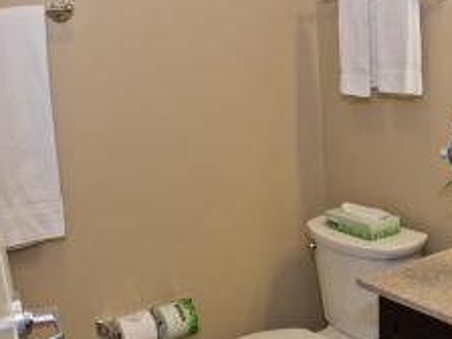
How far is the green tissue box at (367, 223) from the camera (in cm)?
230.7
